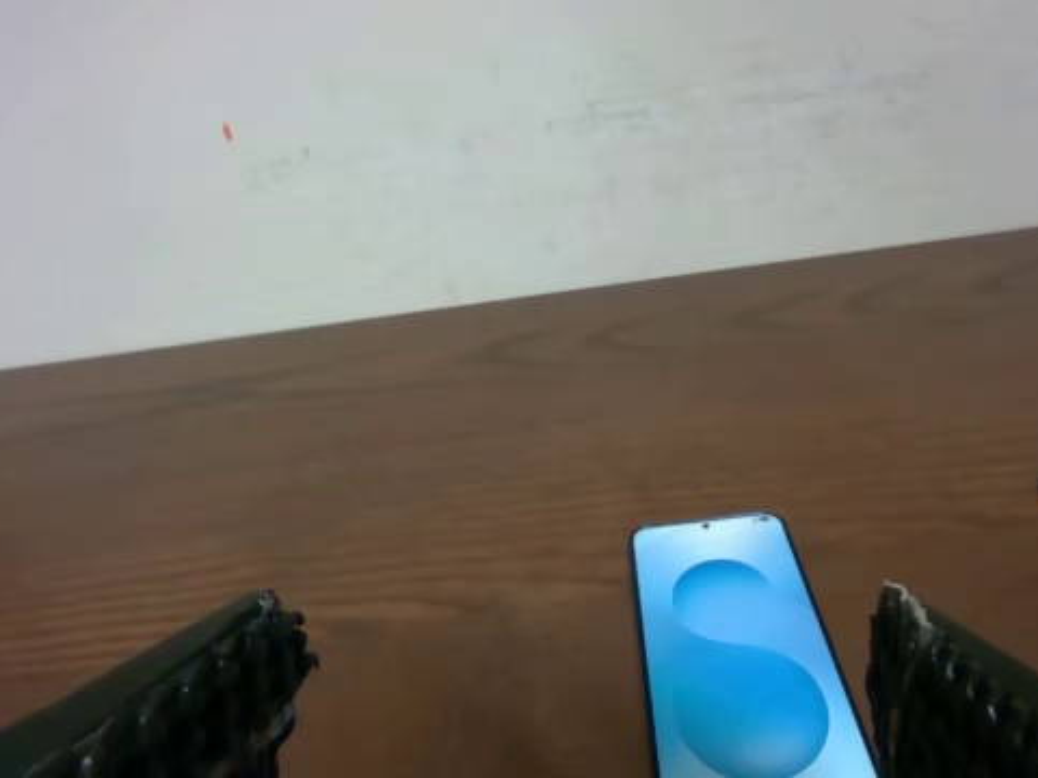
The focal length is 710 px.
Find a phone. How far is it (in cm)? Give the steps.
Position in the image: (751, 709)
Edge pixels: (645, 663), (828, 643)
Size in pixels = sqrt((828 - 645)^2 + (663 - 643)^2) = 184 px
True size ≈ 7.2 cm
Distance = focal length * true size / size in pixels = 710 * 7.2 / 184 = 27.8 cm
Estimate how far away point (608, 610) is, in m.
0.309
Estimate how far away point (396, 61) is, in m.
0.514
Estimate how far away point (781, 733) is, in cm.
24.5
